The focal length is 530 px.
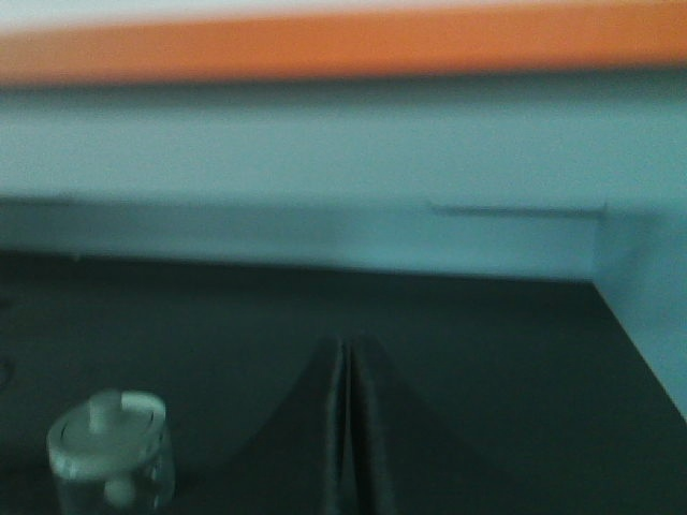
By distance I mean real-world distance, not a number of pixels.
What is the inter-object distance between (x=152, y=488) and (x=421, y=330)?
40.8 centimetres

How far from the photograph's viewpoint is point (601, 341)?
668 mm

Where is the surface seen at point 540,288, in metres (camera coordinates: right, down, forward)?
(0.320, 0.078, 0.859)

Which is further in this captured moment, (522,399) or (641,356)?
(641,356)

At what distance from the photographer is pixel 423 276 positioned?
925 mm

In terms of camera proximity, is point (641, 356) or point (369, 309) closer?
point (641, 356)

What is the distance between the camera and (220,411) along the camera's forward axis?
54.5 centimetres

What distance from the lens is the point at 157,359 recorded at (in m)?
0.657

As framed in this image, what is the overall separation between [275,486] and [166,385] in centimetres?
58.2

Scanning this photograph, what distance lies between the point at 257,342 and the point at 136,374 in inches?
5.84

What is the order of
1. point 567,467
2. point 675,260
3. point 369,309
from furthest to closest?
1. point 369,309
2. point 675,260
3. point 567,467

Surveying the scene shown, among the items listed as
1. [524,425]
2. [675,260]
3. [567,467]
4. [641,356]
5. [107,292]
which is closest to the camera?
[567,467]

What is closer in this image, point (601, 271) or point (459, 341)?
point (459, 341)

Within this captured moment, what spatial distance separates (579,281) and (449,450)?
2.936 feet

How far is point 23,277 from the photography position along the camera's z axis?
985mm

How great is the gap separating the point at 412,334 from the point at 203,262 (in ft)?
1.654

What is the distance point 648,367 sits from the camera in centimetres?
60.3

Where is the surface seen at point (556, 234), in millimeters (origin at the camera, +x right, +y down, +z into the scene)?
(353, -9, 877)

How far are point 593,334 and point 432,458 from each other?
2.298ft

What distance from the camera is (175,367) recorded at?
0.638 m

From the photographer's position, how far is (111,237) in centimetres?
107.9

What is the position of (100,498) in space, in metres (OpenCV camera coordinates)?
(-0.166, 0.178, 0.367)

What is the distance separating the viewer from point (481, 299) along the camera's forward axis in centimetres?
81.4
